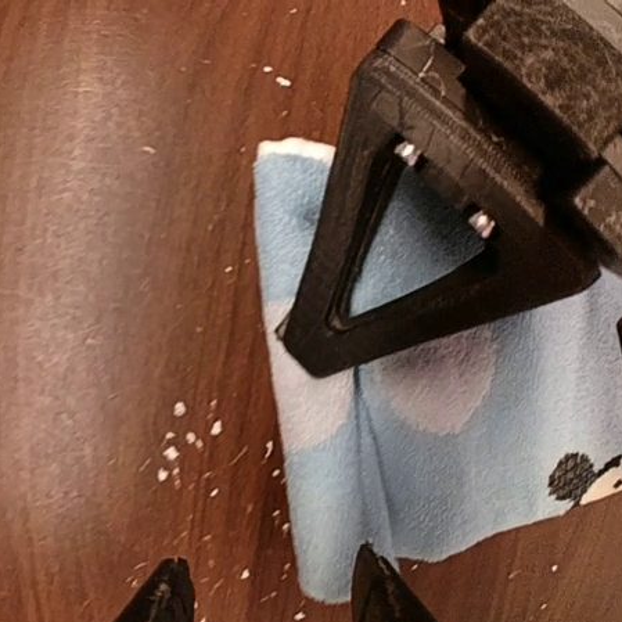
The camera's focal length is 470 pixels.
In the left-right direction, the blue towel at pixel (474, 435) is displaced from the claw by 0.068 metres to the right.
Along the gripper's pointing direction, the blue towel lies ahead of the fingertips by 0.056 metres.
